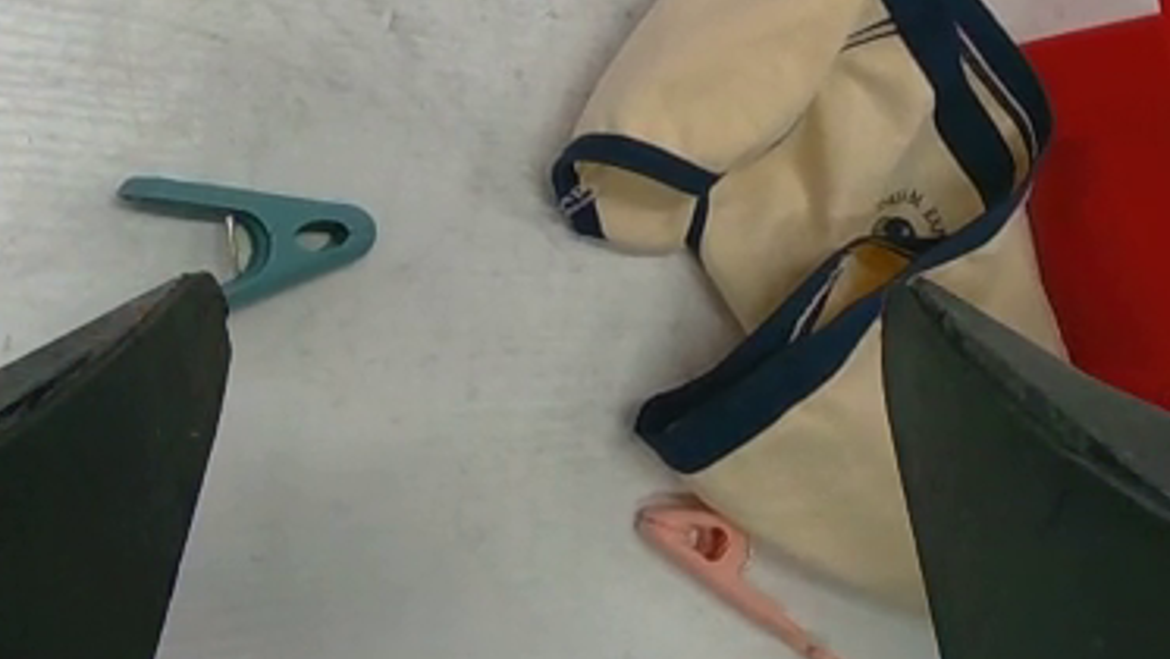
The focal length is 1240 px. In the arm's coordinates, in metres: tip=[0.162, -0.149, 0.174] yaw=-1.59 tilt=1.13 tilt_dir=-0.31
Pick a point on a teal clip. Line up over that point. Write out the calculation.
Teal clip: at (287, 240)
Going straight down, the gripper lands at: (226, 324)
Offset right in the image ≈ 0.010 m
Offset up in the image ≈ 0.019 m
Image right, in the arm's axes = (cos(yaw), sin(yaw)) = (cos(-1.59), sin(-1.59)) = (-0.019, -1.000)
Image up, in the arm's axes = (-sin(yaw), cos(yaw)) = (1.000, -0.019)
Move = offset right × image right + offset up × image up = 0.010 × (-0.019, -1.000) + 0.019 × (1.000, -0.019) = (0.019, -0.010) m
New position = tip + move = (0.162, -0.149) + (0.019, -0.010) = (0.181, -0.159) m
Length of the move = √(0.019² + (-0.010)²) = 0.021 m
Lined up to begin with (within 0.02 m)? 0.021 ≥ 0.02, so no
